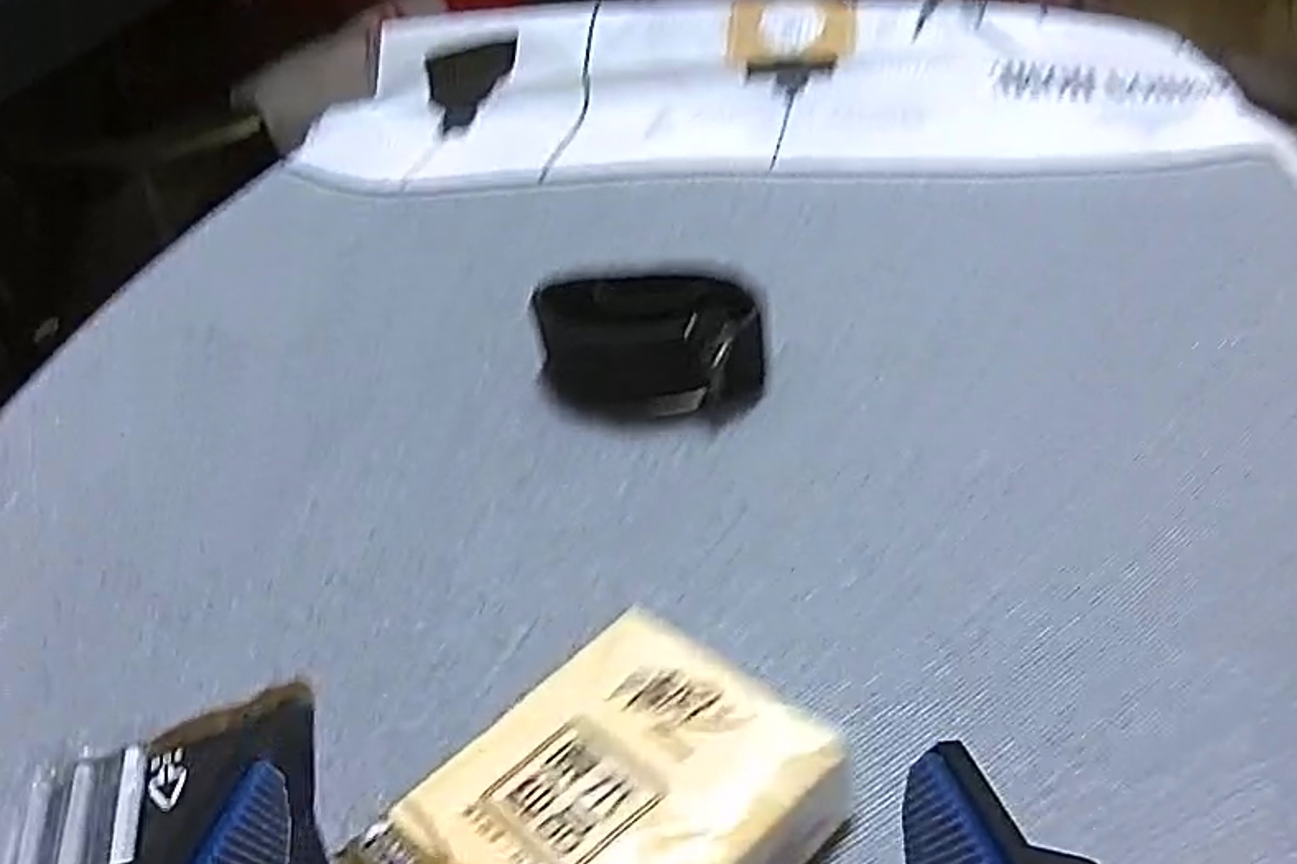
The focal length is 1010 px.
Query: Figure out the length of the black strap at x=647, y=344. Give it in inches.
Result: 2.4 in
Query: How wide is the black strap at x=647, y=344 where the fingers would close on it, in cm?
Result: 4.3 cm
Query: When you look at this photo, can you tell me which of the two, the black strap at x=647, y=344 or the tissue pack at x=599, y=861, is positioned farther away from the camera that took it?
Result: the black strap
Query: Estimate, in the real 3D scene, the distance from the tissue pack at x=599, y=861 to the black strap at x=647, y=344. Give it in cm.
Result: 14.5 cm
